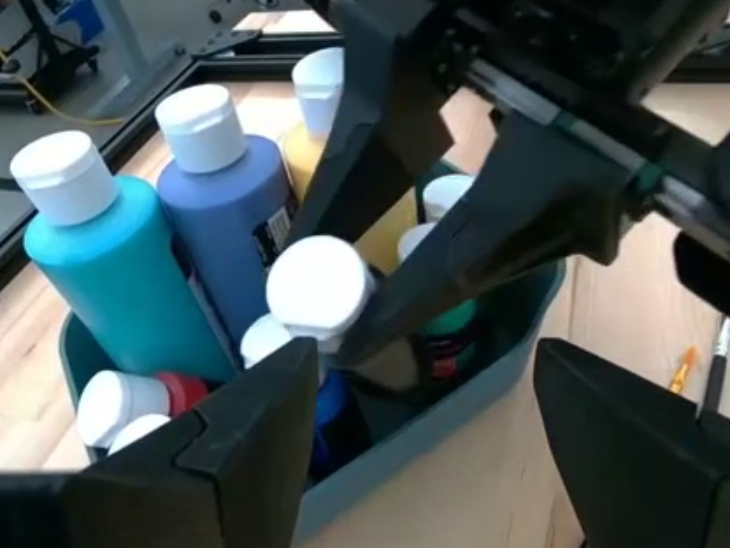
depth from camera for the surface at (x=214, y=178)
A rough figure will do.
8 in.
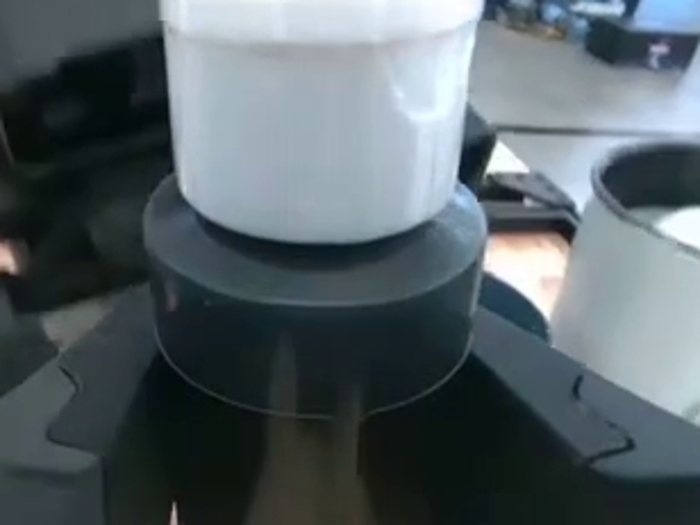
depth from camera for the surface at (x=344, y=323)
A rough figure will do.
3 in.
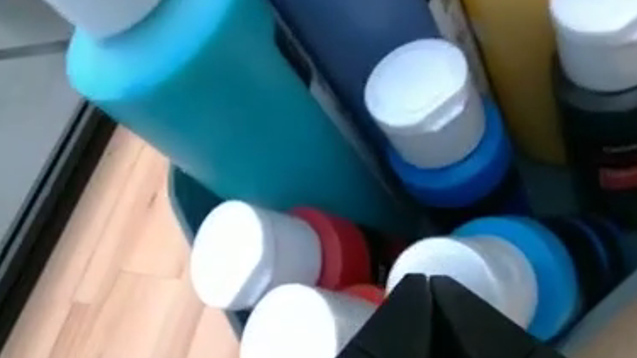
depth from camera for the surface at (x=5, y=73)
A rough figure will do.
103 in.
